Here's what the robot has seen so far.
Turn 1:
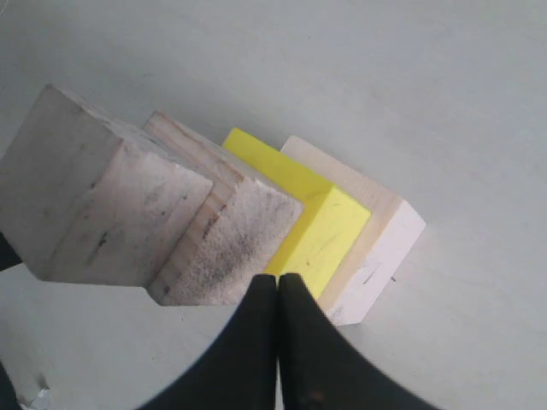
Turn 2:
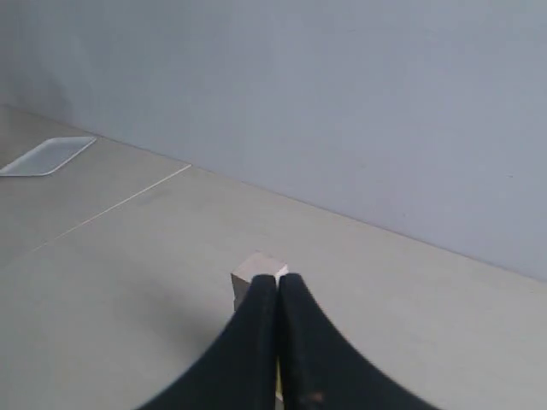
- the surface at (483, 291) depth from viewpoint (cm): 63
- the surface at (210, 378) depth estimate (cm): 7
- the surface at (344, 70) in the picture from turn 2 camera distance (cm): 66
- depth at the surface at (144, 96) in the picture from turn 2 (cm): 103
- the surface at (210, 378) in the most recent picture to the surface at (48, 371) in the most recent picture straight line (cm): 65
